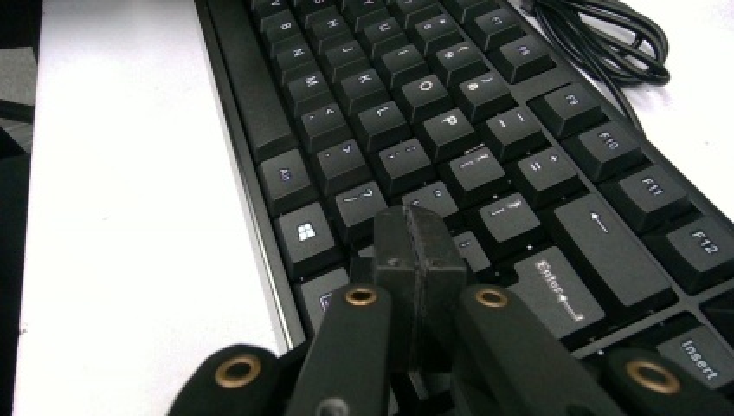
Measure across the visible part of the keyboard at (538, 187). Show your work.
True size ≈ 15.2 cm
Edges: (238, 154), (715, 208)
Size in the image = √((715 - 238)² + (208 - 154)²) = 480 px
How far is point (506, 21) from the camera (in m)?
0.149
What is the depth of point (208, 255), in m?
0.138
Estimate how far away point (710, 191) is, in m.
0.128
